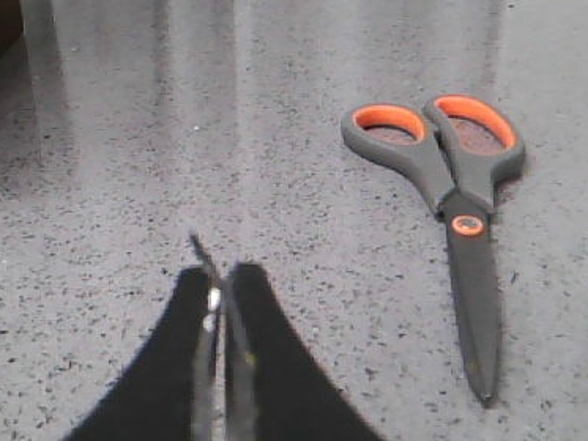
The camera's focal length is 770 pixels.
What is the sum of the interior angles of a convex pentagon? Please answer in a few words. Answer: 540 degrees
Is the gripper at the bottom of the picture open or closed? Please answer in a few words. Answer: Nearly closed
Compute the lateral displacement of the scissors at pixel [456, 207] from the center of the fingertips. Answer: 8.9 cm to the right
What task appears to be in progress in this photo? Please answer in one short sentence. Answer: The gripper appears to be preparing to pick up a pair of scissors.
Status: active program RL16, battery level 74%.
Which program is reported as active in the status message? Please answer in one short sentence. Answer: The active program is RL16.
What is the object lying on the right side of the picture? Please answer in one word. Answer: Scissors
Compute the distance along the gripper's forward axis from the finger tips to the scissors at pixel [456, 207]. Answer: 16.3 cm
